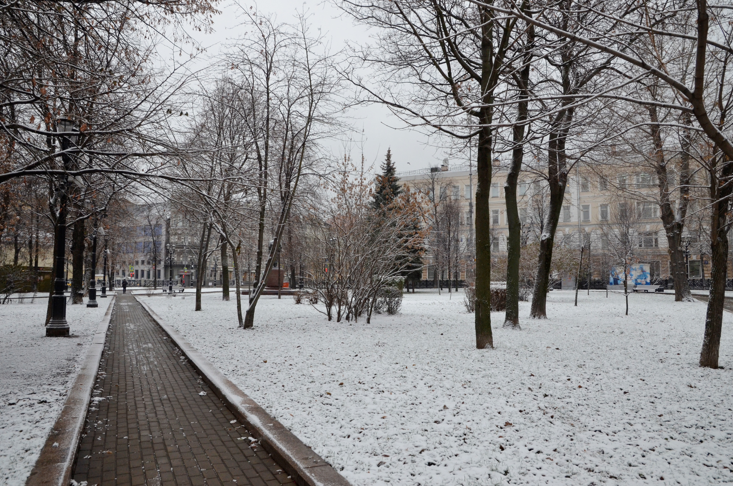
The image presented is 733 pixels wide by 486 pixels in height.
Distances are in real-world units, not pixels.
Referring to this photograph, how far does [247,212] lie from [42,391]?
6234mm

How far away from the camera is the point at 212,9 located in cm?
748

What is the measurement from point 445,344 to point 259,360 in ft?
12.3

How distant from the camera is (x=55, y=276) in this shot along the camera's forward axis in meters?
11.7

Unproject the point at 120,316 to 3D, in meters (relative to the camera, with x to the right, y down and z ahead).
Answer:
(-9.77, 2.92, 17.99)

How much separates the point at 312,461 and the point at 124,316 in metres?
16.8

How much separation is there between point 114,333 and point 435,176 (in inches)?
1579

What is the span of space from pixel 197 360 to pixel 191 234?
23244 millimetres

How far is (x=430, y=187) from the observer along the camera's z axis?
45.5 m

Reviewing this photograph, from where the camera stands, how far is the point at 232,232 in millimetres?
11851

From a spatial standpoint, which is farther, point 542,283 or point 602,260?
point 602,260

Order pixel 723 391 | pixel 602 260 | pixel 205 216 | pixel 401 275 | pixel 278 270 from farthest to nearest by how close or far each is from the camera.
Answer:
pixel 602 260 → pixel 278 270 → pixel 401 275 → pixel 205 216 → pixel 723 391

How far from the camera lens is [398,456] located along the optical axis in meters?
4.00

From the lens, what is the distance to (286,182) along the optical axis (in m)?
13.1

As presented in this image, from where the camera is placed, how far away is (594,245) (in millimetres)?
47763

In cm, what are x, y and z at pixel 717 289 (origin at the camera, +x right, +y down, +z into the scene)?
(555, 74, 727)

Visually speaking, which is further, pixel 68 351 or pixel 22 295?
pixel 22 295

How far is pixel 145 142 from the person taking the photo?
7.25 metres

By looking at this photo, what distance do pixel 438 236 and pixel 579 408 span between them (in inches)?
1401

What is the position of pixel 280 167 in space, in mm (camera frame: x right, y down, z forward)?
(-2550, -2234, 13431)

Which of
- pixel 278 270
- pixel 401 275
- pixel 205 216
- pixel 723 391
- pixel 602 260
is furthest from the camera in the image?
pixel 602 260

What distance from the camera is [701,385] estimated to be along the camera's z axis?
20.2ft

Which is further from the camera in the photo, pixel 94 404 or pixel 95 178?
pixel 95 178
